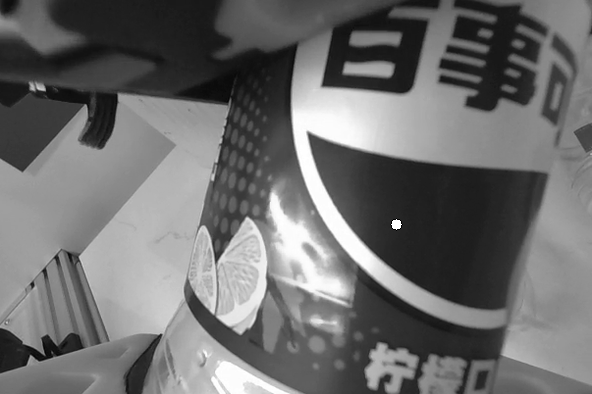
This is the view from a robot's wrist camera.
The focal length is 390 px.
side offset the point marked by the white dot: right 0.015 m
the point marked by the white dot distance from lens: 0.052 m
